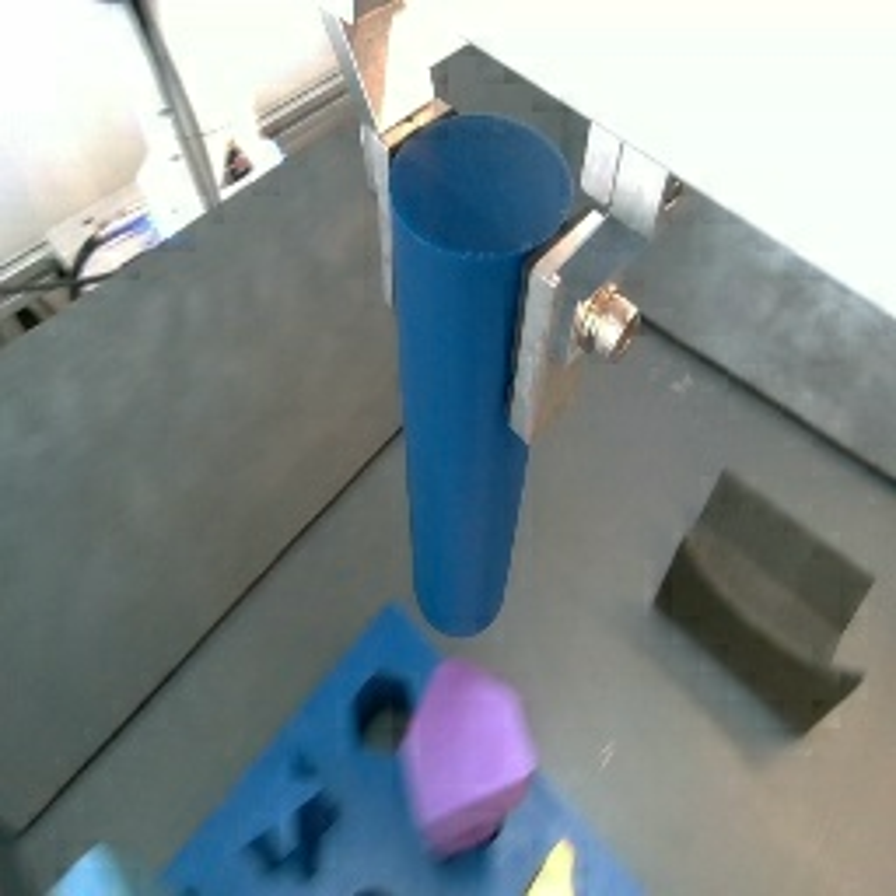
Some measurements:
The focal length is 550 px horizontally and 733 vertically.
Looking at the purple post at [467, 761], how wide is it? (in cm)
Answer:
around 5.5 cm
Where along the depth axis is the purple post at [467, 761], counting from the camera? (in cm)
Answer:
around 24.2 cm
